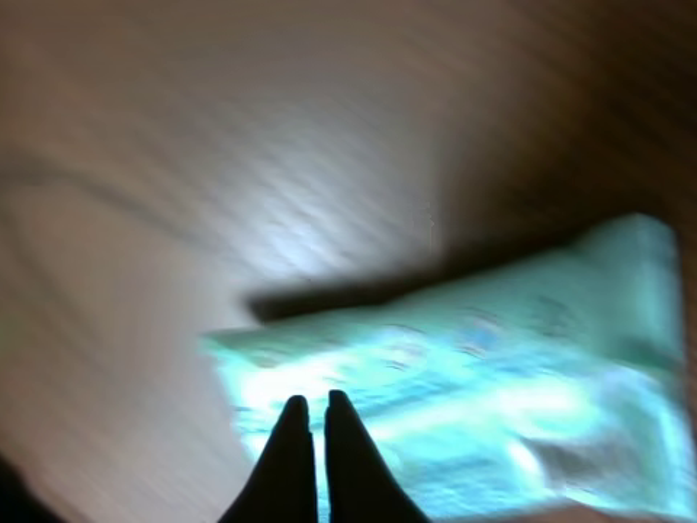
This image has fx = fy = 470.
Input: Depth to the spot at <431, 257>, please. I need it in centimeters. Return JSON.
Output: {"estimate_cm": 13.9}
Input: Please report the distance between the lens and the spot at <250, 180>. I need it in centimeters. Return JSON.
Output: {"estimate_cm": 14.5}
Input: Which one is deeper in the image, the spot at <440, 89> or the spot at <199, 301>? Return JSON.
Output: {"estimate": "spot at <199, 301>"}
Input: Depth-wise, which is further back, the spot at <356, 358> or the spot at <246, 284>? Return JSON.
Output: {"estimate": "spot at <246, 284>"}
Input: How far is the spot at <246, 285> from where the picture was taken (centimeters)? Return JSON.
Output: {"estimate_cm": 15.8}
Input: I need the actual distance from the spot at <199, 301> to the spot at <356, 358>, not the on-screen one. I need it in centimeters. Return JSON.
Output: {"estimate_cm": 6.6}
